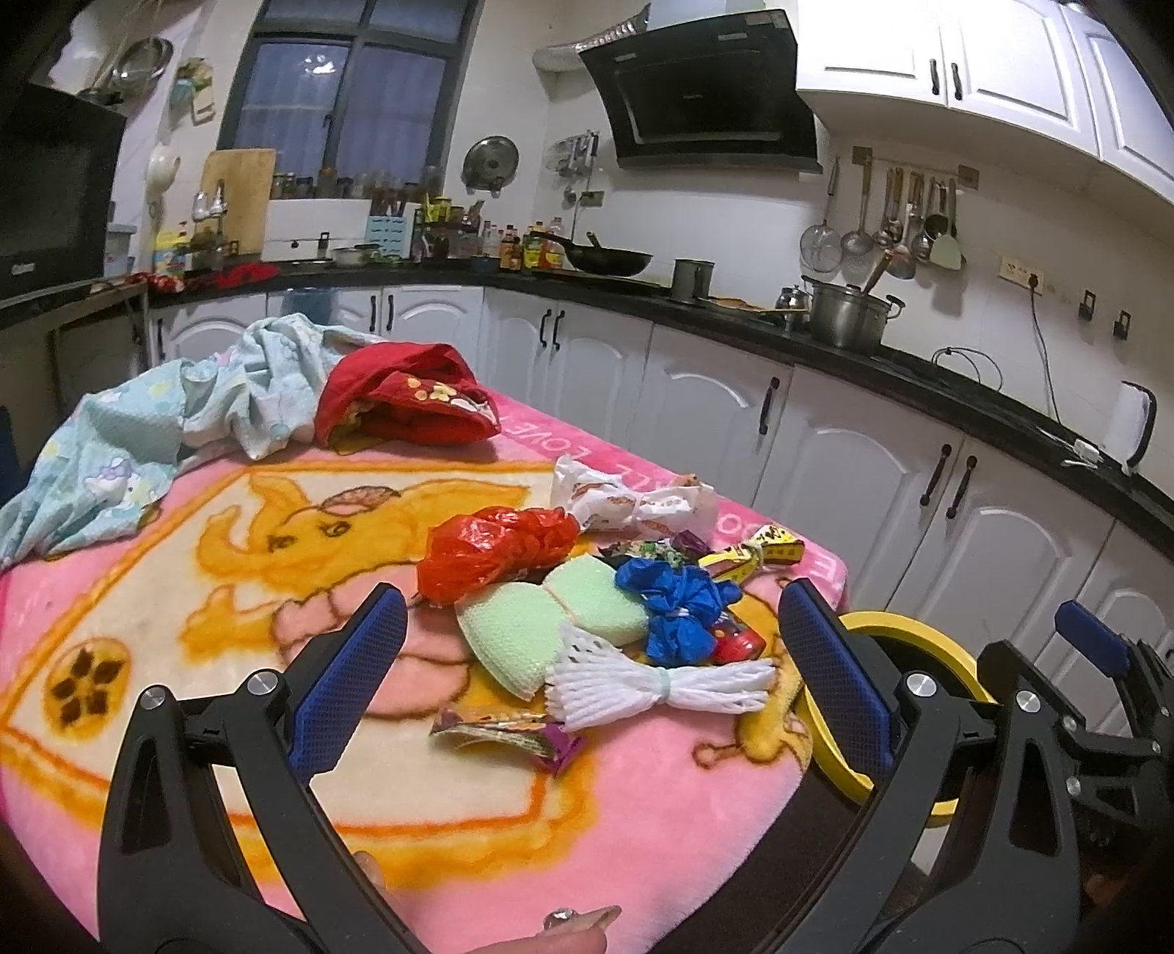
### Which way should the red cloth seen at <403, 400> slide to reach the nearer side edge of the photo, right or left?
Left

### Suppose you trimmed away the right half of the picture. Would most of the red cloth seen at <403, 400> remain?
Yes

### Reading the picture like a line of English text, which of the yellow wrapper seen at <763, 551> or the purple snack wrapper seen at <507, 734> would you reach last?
The yellow wrapper

